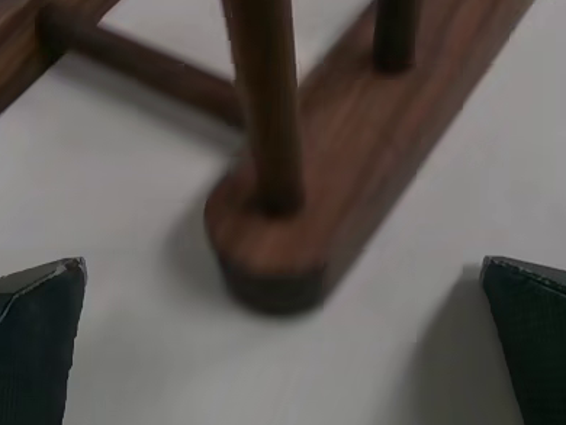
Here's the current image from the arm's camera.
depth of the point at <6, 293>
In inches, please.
2.9 inches.
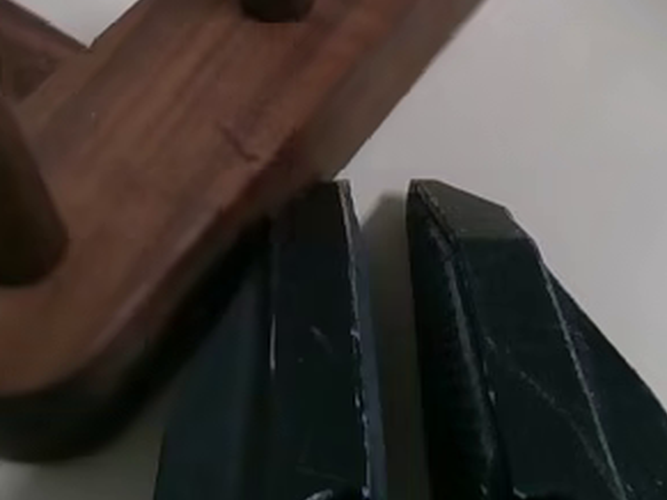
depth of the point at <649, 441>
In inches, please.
2.6 inches.
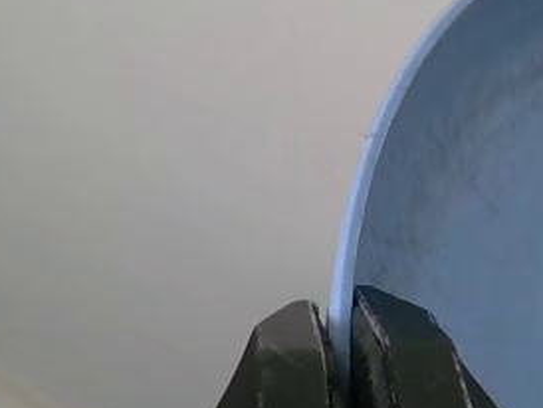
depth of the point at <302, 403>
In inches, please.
2.8 inches.
